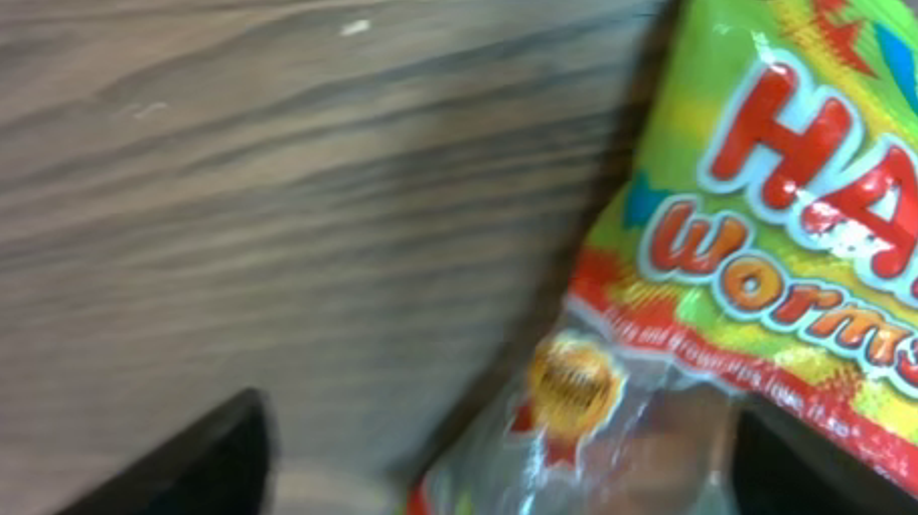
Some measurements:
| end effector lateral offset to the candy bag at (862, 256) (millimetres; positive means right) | 73 |
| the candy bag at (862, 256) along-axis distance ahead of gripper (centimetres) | 4.1 |
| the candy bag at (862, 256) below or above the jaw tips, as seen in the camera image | above |
